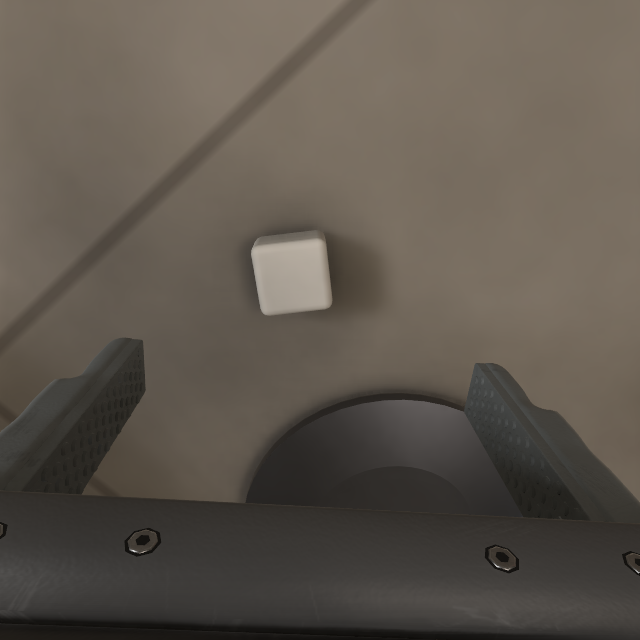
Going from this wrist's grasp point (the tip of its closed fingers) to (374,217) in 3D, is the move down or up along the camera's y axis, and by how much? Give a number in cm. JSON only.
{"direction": "up", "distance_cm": 7.1}

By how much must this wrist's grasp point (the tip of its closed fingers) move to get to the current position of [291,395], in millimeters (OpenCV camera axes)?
(-13, 24, 109)

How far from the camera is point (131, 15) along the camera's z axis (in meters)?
0.202

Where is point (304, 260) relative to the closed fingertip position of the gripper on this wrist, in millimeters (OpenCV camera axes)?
(-4, -47, 54)

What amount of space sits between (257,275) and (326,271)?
0.032 m

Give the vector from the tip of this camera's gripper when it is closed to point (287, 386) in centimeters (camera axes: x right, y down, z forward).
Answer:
(-1.5, 1.8, 10.7)

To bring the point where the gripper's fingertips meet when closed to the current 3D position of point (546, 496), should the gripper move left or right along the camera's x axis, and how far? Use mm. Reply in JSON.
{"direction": "right", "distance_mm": 57}

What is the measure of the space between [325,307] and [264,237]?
46 millimetres

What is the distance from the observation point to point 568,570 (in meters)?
0.067

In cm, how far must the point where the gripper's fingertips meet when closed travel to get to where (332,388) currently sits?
11.1

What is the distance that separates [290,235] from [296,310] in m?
0.036

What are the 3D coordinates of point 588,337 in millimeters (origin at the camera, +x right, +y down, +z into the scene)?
(149, 10, 264)

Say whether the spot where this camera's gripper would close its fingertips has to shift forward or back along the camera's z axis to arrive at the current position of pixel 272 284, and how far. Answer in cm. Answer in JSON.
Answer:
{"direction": "forward", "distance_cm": 5.8}

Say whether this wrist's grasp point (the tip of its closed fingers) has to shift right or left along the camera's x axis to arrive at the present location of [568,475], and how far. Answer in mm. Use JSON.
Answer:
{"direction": "right", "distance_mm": 60}

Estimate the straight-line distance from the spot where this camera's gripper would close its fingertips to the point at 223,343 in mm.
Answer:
108

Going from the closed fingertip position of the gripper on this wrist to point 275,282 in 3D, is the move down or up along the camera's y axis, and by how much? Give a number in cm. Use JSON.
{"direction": "up", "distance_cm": 3.7}

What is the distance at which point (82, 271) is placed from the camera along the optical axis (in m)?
0.242

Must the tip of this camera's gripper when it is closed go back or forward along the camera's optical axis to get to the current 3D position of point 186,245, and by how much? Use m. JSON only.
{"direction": "forward", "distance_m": 0.076}

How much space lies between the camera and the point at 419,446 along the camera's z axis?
0.268 metres

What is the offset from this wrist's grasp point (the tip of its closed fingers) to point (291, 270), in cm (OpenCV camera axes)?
(-1.0, -4.2, 5.6)
